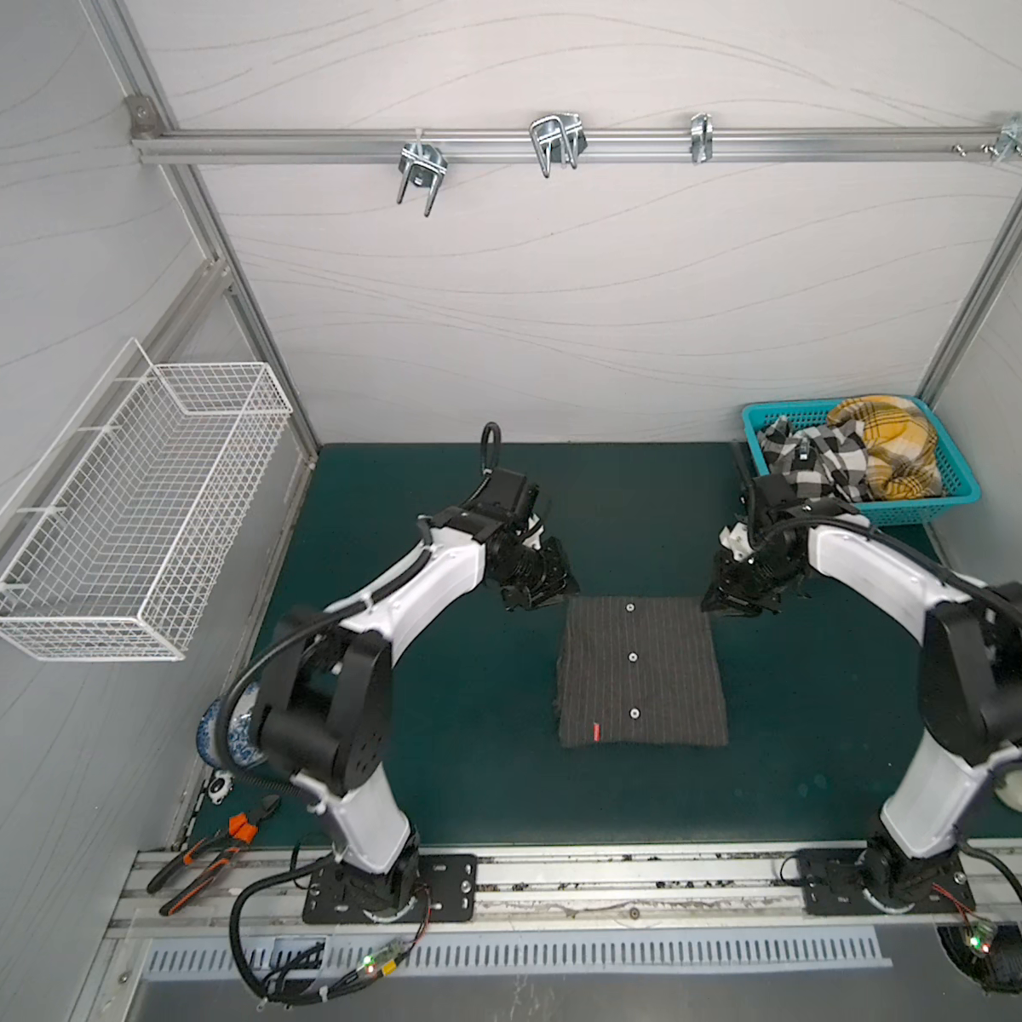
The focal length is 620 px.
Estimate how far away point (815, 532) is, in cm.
66.5
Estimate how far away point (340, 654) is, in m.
0.509
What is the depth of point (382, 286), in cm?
102.2
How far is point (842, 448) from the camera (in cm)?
110.9
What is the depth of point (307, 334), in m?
1.072
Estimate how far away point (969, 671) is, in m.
0.491
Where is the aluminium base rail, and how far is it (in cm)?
(524, 887), 76.2 cm
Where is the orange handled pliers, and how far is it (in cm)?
(242, 828), 78.1 cm
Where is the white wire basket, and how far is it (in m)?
(118, 542), 0.697 m
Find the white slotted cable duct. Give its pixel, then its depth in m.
(720, 949), 0.717 m
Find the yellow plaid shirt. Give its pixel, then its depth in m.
(900, 439), 1.084 m
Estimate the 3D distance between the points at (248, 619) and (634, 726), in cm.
67.2
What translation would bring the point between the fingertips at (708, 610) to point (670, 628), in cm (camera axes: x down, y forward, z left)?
3.6, 4.0, 5.0
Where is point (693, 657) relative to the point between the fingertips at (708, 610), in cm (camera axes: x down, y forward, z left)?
7.0, 0.4, 2.1
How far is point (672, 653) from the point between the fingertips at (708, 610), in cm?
8.4
